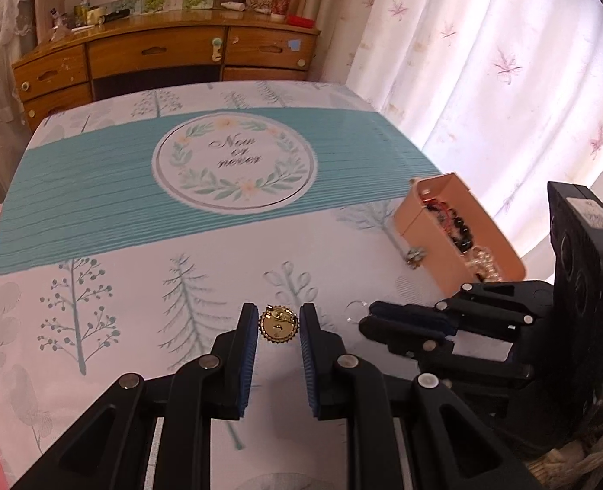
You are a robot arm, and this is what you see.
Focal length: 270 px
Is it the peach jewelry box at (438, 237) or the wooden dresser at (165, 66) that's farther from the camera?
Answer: wooden dresser
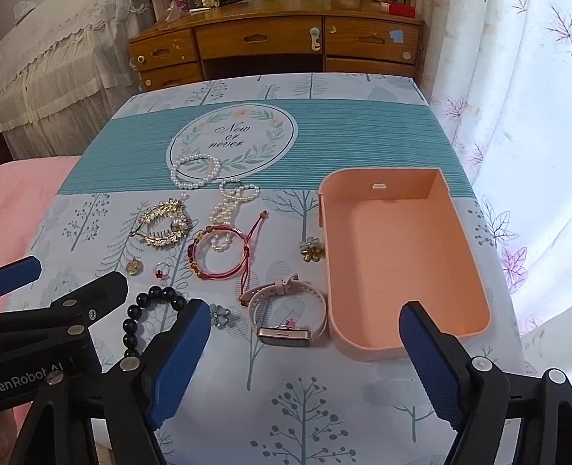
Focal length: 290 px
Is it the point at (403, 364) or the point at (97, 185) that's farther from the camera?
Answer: point at (97, 185)
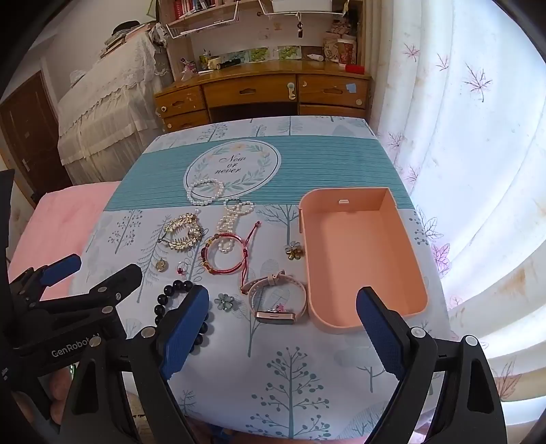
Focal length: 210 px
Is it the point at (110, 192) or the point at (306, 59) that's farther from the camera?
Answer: point at (306, 59)
